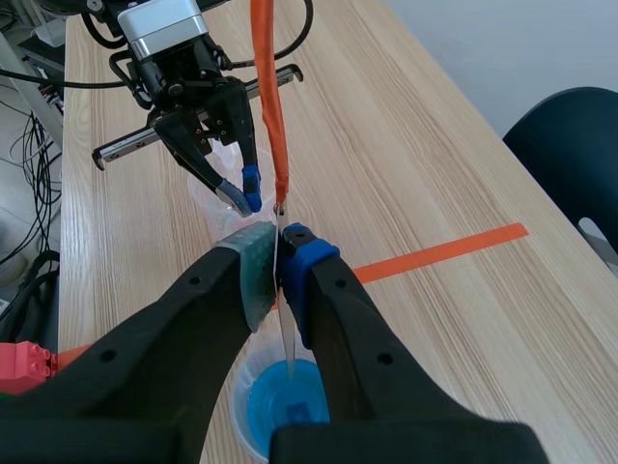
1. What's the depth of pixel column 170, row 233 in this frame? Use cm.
44.4
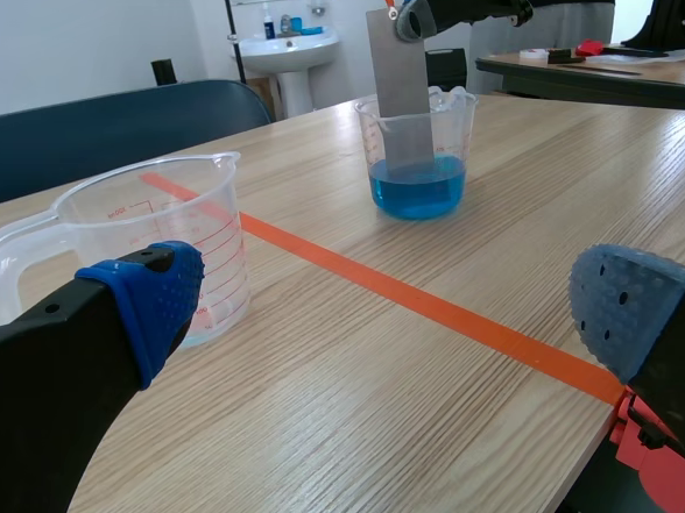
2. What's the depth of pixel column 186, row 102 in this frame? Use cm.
70.1
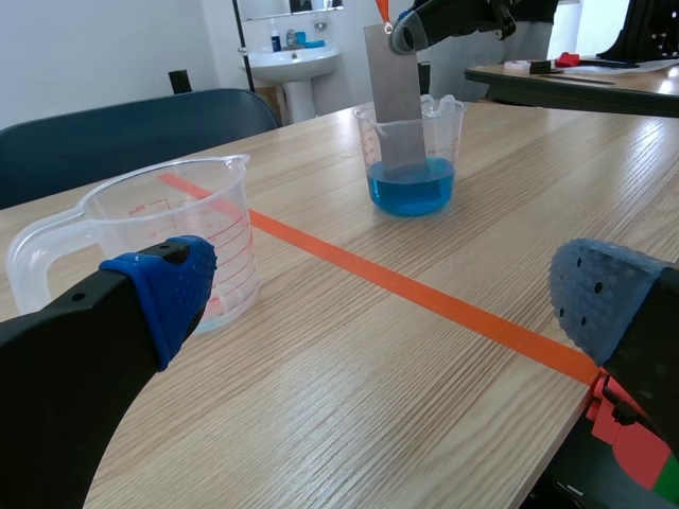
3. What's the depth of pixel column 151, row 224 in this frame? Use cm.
19.6
